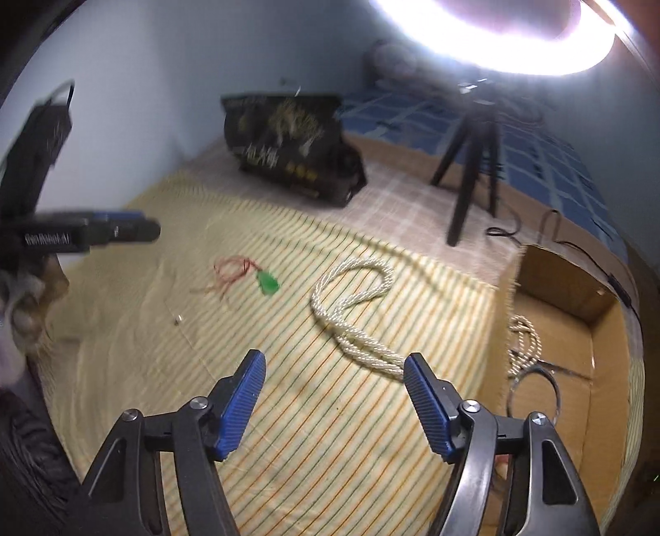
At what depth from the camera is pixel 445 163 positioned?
305mm

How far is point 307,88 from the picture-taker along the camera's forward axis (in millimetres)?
628

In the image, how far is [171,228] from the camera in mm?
321

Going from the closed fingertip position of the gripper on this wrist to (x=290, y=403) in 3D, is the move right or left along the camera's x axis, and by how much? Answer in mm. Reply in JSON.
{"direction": "left", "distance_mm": 35}

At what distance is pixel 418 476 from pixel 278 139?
40.2cm

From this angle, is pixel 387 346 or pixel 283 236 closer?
pixel 387 346

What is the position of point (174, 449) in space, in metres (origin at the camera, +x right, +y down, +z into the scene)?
(-0.043, 0.044, 0.049)

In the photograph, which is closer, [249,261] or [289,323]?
[289,323]

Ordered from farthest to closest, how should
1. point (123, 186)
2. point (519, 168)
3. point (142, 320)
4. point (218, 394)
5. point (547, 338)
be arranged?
point (519, 168) > point (123, 186) > point (142, 320) > point (547, 338) > point (218, 394)

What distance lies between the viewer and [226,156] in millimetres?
445

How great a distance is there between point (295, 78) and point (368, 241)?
665 millimetres

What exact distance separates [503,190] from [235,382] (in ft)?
1.553

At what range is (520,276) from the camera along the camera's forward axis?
0.215 meters

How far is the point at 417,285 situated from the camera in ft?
0.798

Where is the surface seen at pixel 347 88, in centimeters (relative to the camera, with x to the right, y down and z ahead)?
(6.1, -77.7, 76.9)

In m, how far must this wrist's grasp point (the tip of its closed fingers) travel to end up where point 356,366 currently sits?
0.084

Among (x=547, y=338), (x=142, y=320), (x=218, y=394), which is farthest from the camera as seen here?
(x=142, y=320)

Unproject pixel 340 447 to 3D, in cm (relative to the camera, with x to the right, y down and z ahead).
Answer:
(0.7, 12.2, 16.6)

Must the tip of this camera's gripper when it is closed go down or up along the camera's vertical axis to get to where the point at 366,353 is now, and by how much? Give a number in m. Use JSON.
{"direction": "down", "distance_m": 0.021}

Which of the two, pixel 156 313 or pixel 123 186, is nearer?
pixel 156 313

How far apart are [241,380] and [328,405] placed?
0.393ft

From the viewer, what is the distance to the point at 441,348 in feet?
0.674

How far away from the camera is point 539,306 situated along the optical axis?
0.692 feet

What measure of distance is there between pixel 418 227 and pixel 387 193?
0.079 m

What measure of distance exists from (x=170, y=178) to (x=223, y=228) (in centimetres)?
25.3

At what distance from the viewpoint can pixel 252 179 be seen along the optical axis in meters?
0.379

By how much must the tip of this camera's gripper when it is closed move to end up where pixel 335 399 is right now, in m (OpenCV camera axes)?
(0.002, 0.053, 0.059)
